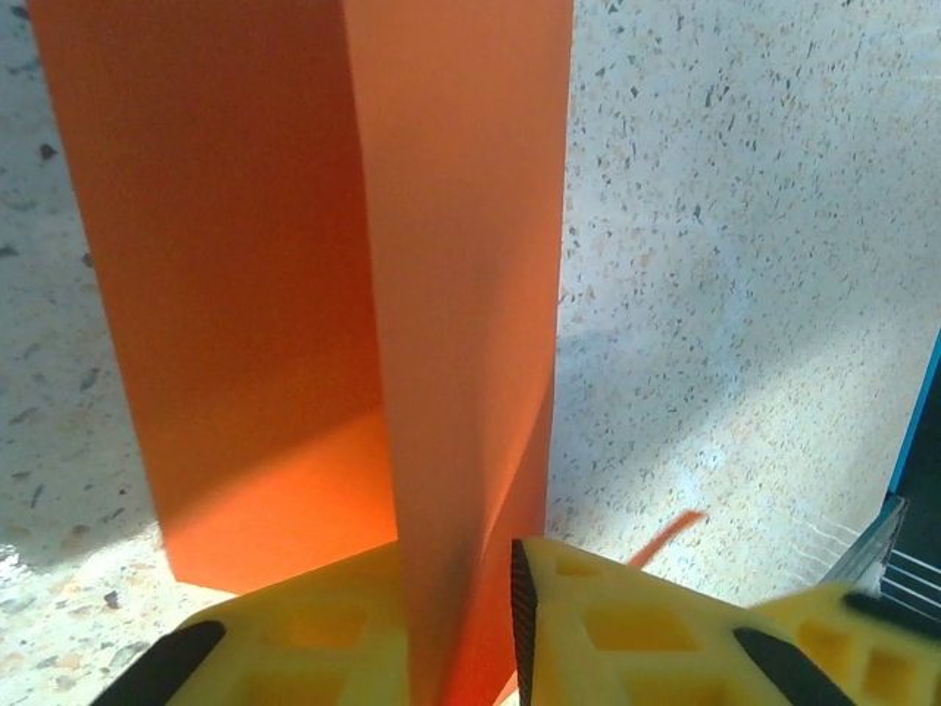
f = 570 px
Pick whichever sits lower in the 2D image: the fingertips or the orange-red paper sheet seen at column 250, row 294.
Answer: The fingertips.
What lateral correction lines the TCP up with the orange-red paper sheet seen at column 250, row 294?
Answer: Left: 3.6 centimeters.
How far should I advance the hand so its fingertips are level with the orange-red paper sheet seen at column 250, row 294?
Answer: ~1.6 centimeters.
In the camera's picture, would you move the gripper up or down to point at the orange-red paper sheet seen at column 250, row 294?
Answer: Up.
